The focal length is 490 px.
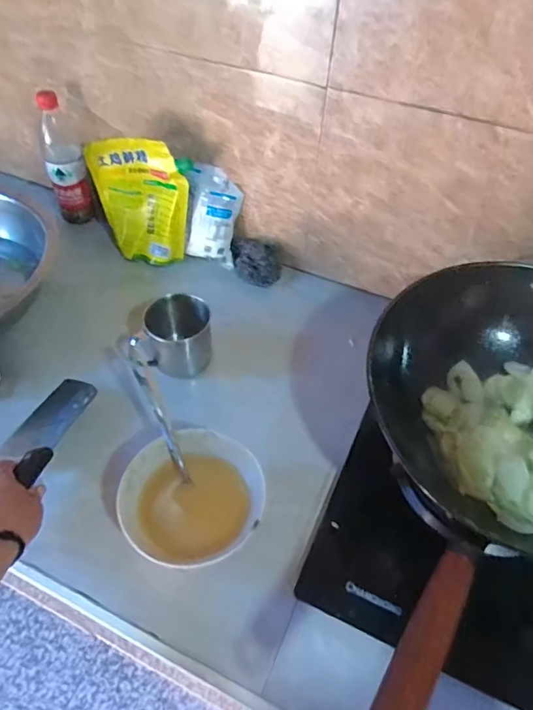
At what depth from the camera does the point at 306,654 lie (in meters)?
0.491

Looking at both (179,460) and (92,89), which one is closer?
(179,460)

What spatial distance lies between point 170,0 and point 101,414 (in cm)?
53.8

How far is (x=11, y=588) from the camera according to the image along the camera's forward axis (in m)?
1.250

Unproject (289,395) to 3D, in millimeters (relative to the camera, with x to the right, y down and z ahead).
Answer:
(33, 58, 698)

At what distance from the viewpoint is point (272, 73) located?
0.652 m

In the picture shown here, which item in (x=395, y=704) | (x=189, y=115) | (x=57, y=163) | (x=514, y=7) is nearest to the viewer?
(x=395, y=704)

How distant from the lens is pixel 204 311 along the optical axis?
0.678 metres

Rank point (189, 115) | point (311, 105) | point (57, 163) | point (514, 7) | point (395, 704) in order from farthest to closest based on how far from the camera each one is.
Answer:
point (57, 163) → point (189, 115) → point (311, 105) → point (514, 7) → point (395, 704)

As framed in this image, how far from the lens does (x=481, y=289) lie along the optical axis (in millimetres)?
561

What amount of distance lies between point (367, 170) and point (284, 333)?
0.858ft

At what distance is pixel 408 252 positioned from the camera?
29.63 inches

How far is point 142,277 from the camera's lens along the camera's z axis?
88.7 cm

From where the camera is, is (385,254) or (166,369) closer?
(166,369)

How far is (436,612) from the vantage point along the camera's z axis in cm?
36.7

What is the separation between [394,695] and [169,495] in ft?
0.963

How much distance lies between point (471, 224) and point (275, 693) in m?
0.610

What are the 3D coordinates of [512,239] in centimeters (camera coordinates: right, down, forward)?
(33.1, -15.6, 66.6)

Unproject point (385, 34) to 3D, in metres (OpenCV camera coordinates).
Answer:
(0.136, -0.367, 0.565)

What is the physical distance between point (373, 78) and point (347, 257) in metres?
0.268

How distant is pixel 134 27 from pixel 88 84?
139 millimetres

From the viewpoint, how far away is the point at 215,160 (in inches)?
30.95

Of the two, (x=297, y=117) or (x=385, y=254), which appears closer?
(x=297, y=117)
